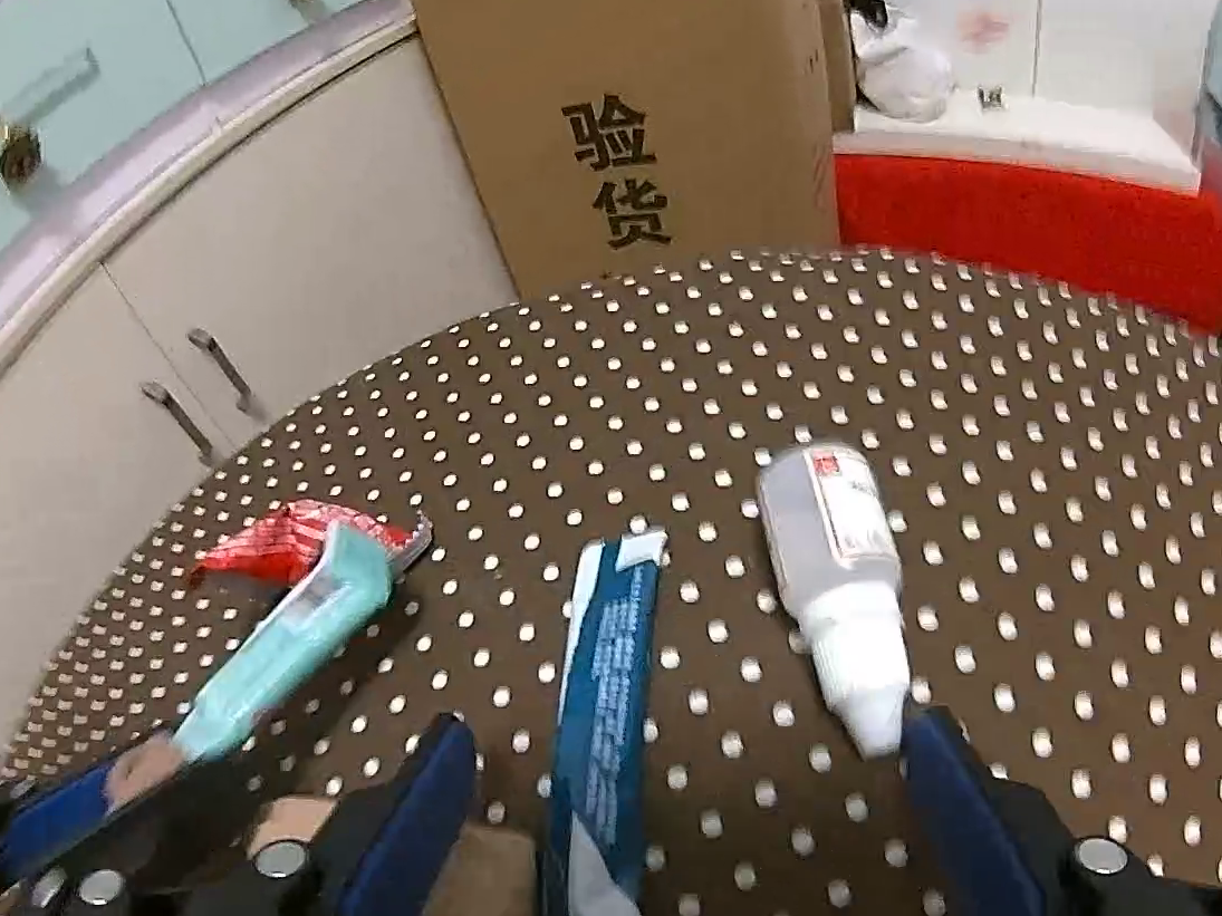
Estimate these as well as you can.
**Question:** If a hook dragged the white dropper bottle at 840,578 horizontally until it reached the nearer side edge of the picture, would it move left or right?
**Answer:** right

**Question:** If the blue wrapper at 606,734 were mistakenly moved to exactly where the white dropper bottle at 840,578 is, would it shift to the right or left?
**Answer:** right

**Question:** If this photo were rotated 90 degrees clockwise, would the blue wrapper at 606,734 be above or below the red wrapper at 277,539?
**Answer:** below

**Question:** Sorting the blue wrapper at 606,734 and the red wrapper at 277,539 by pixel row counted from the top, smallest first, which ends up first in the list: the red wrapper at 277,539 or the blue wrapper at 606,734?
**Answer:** the red wrapper

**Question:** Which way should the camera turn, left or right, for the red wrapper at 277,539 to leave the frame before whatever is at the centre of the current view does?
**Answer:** right

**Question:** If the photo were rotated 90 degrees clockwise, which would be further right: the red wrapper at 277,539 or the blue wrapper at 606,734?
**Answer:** the red wrapper

